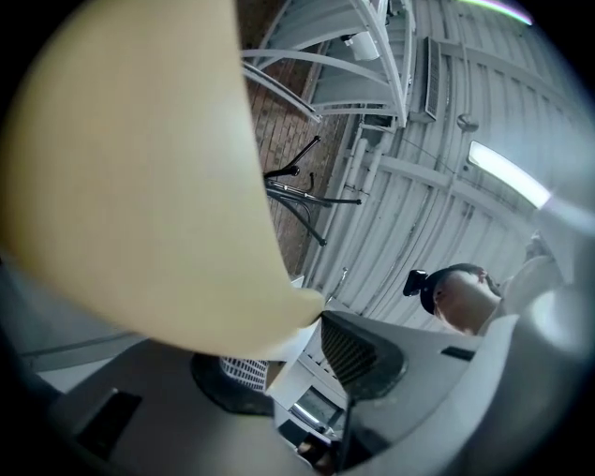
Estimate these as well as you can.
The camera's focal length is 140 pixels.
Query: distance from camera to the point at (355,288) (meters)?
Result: 1.853
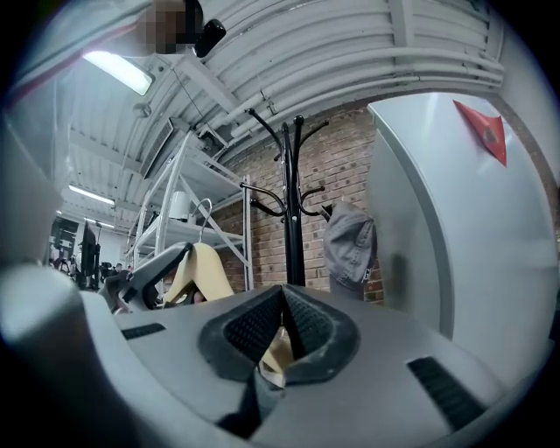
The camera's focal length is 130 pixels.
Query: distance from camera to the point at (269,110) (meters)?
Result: 1.043
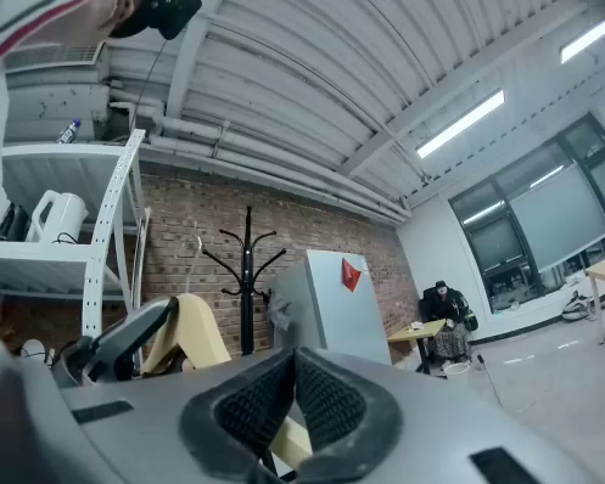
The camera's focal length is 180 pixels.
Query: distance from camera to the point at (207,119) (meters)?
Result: 1.439
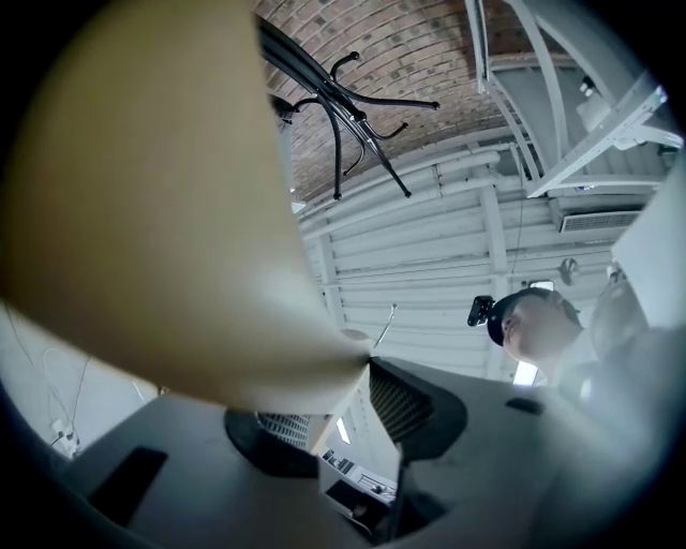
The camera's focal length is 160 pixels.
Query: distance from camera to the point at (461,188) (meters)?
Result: 0.984
